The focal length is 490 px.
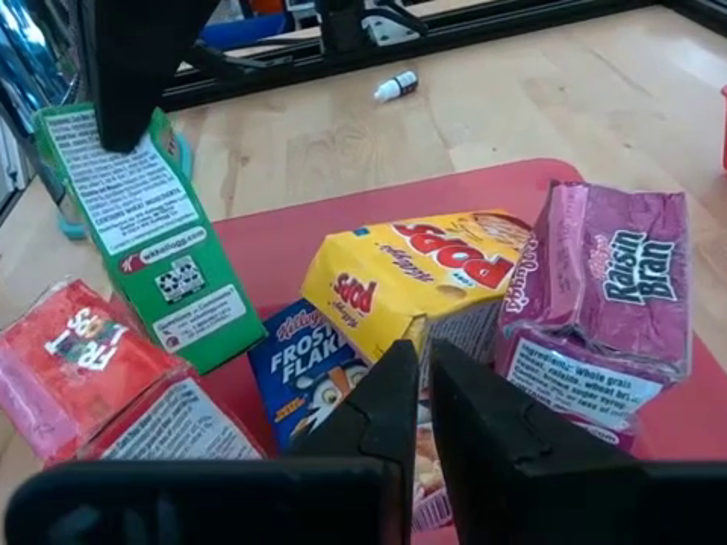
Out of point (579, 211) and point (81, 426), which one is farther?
point (579, 211)

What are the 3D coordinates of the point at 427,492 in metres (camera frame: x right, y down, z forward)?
(0.023, 0.079, 0.175)

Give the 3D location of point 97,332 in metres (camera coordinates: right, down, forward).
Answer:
(-0.083, 0.019, 0.153)

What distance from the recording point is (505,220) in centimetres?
27.2

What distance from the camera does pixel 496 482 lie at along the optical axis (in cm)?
6.4

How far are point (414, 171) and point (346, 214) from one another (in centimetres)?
7.2

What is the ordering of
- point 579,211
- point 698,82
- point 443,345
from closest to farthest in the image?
point 443,345 < point 579,211 < point 698,82

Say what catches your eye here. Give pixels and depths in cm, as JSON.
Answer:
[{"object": "purple raisin bran box", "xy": [603, 295], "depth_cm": 13.0}]

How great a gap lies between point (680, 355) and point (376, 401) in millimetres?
87

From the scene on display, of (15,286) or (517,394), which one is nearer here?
(517,394)

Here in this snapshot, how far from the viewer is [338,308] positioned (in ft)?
0.690

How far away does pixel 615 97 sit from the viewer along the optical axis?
430 mm

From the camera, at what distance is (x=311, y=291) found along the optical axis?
226mm

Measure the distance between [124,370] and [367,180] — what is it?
0.294 meters

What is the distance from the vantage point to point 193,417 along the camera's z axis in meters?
0.143

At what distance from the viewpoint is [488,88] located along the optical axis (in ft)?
1.585

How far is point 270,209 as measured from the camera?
400mm

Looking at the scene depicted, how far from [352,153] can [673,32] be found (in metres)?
0.364
